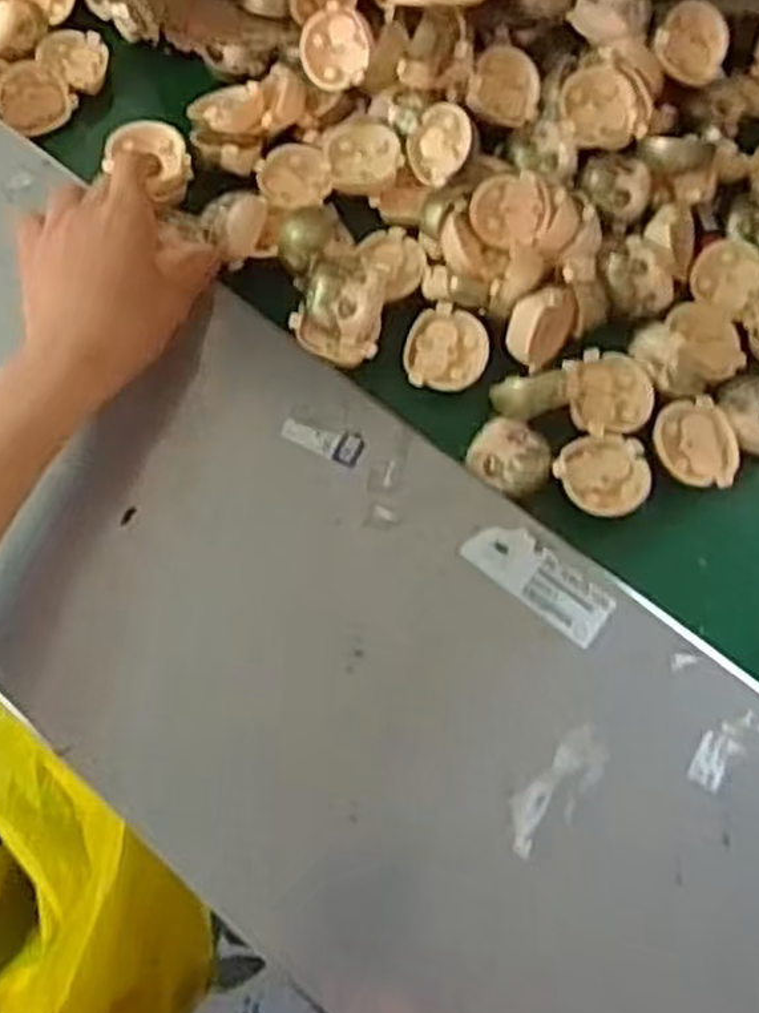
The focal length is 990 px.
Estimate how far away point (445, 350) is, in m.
0.577
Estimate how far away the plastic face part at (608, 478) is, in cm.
55.6
